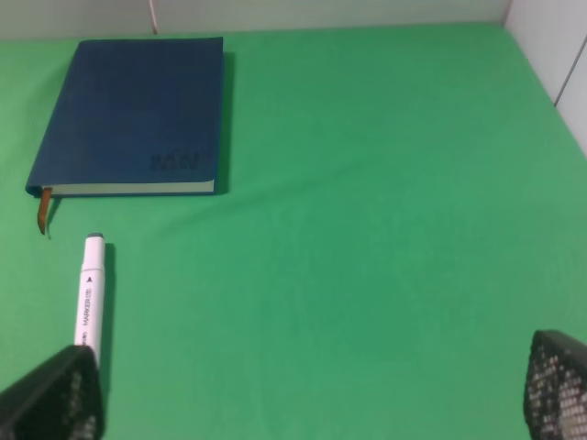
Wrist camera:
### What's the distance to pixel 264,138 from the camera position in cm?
53.5 cm.

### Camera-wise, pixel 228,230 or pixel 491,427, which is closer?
Pixel 491,427.

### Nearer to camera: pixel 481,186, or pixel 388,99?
Pixel 481,186.

